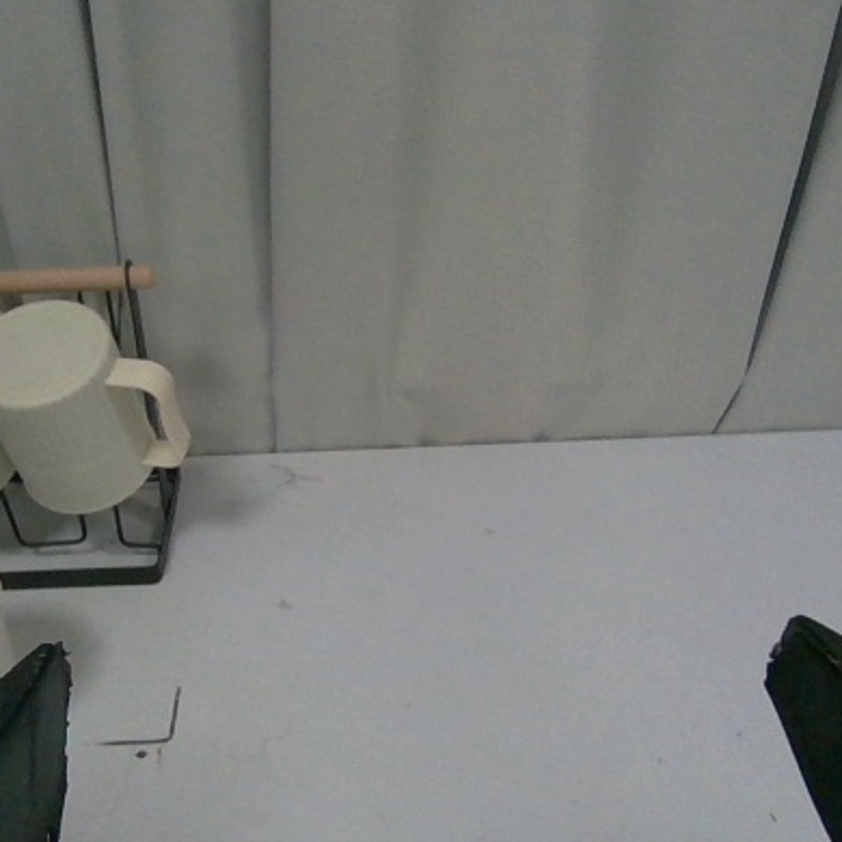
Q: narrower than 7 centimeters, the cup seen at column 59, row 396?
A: no
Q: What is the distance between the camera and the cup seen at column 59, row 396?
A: 42.2 centimeters
